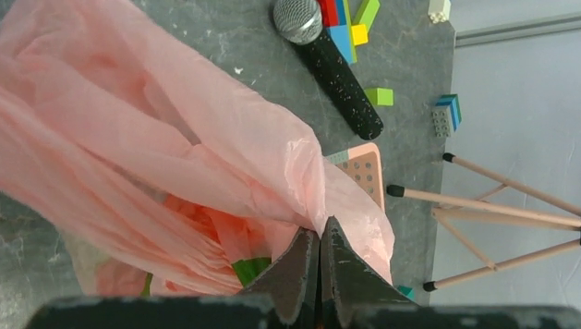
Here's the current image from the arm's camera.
From the camera, how far is the surface at (336, 157)? Report lengths in metres. Round it. 0.39 m
Of the surface at (315, 234) and the surface at (442, 264), which lies nearer to the camera? the surface at (315, 234)
Can you measure the surface at (336, 157) to the surface at (410, 179)? Report lengths in metres. Round it. 0.38 m
If you measured from the camera, would the surface at (193, 245) or the surface at (410, 179) be closer? the surface at (193, 245)
Out of the surface at (453, 30) and the surface at (290, 134), which one is the farther away? the surface at (453, 30)
how far is it the surface at (193, 245) to the surface at (315, 234)
Report lengths in metres. Round it. 0.06 m
